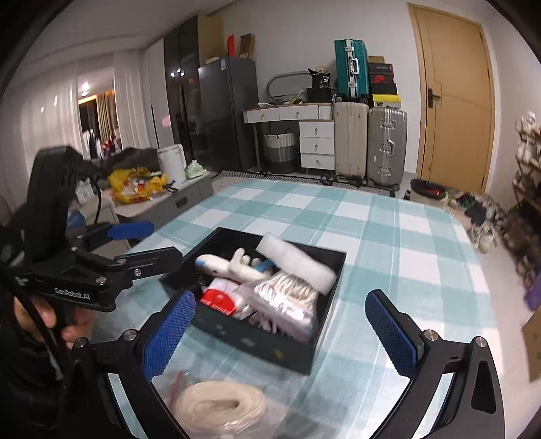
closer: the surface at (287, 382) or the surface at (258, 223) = surface at (287, 382)
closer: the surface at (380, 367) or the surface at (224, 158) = surface at (380, 367)
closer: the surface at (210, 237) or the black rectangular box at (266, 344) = black rectangular box at (266, 344)
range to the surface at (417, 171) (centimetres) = 183.9
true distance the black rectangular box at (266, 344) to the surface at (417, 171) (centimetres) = 238.9
